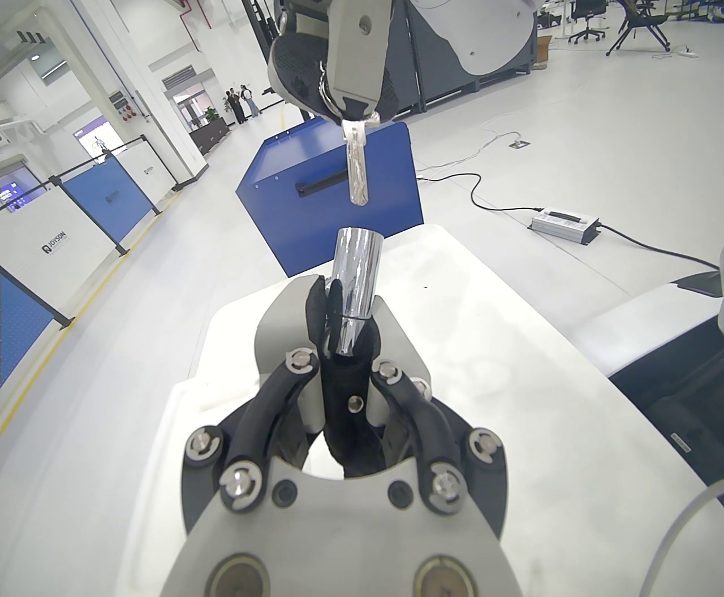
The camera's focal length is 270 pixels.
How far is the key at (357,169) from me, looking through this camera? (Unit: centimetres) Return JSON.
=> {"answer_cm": 12.1}
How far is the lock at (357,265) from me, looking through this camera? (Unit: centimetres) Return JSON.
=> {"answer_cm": 10.5}
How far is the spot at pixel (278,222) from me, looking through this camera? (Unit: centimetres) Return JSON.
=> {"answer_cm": 66.4}
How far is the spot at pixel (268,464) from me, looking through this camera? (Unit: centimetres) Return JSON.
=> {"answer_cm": 6.5}
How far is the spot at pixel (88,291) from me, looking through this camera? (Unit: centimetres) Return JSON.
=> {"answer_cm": 309.2}
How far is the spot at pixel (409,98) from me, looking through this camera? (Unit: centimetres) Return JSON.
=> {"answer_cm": 356.7}
